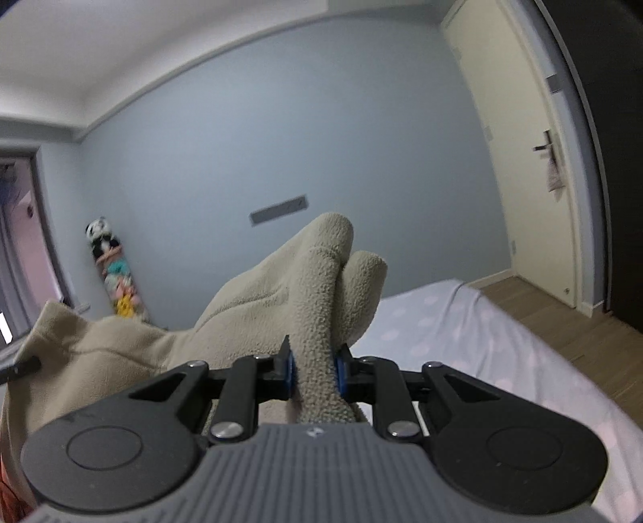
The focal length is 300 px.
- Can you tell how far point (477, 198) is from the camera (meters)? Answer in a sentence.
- Seen from the camera, point (477, 198) lies at a depth of 2.14 meters.
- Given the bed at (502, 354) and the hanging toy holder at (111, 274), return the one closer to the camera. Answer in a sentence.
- Between the bed at (502, 354) and the hanging toy holder at (111, 274), the one that comes first in depth is the bed.
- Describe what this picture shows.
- A black gripper holds up a fuzzy beige cloth in a room with pale blue-grey walls.
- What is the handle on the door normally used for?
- It is used to open and close the door.
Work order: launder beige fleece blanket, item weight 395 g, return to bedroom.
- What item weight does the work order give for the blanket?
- 395 g
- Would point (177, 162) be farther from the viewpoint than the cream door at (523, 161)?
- yes
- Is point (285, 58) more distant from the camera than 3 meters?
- no
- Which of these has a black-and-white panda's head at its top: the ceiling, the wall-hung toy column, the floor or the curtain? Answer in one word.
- Column
